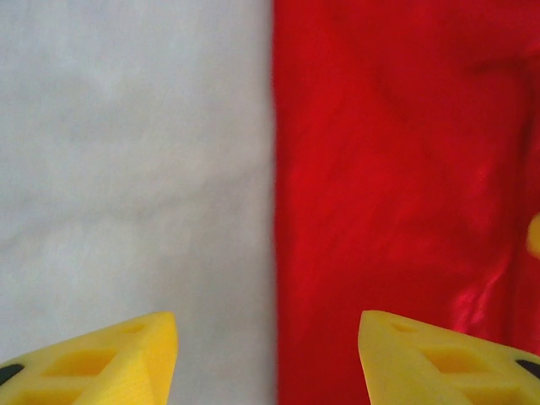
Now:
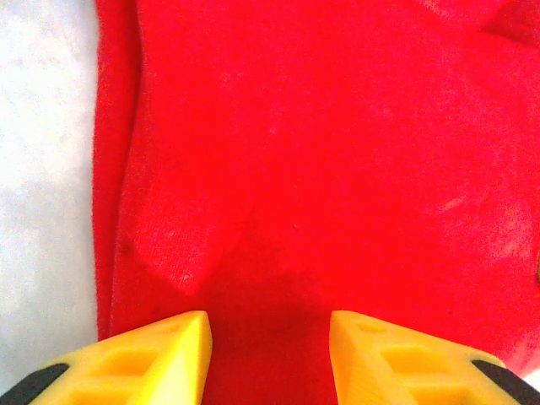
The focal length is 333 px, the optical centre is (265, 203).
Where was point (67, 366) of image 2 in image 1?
on the gripper
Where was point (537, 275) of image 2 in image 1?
out of view
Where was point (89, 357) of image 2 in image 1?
on the gripper
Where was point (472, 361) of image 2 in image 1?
on the gripper
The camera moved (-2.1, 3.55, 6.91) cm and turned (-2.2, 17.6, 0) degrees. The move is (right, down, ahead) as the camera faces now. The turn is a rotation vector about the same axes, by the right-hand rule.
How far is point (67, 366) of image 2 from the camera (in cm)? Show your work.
Same point in image 1: it moves with the camera, so can't triangulate
Estimated depth ≈ 6.3 cm
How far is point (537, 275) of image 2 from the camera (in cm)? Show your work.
Same point in image 1: out of view, so can't triangulate
Estimated depth ≈ 13.8 cm
